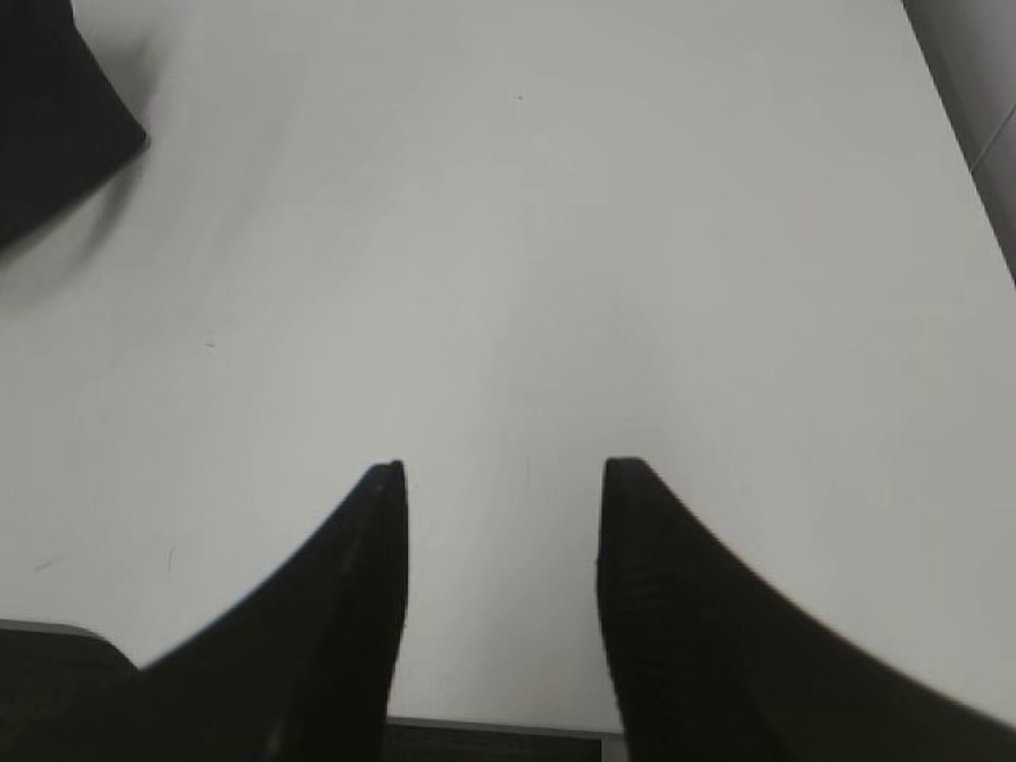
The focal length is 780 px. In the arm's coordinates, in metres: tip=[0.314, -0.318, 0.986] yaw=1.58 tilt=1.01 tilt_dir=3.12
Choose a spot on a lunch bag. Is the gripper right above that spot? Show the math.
Lunch bag: at (56, 113)
Going straight down, the gripper lands at: (469, 726)
Gap right in the picture ≈ -0.216 m
Gap up in the picture ≈ 0.287 m
Picture right, in the arm's axes = (cos(yaw), sin(yaw)) = (cos(1.58), sin(1.58)) = (-0.009, 1.000)
Picture up, in the arm's axes = (-sin(yaw), cos(yaw)) = (-1.000, -0.009)
Move = gap right × picture right + gap up × picture up = -0.216 × (-0.009, 1.000) + 0.287 × (-1.000, -0.009) = (-0.285, -0.219) m
Target = tip + move = (0.314, -0.318) + (-0.285, -0.219) = (0.029, -0.537) m
Distance to move = √((-0.285)² + (-0.219)²) = 0.359 m
Lined up (within 0.02 m)? 0.359 ≥ 0.02, so no
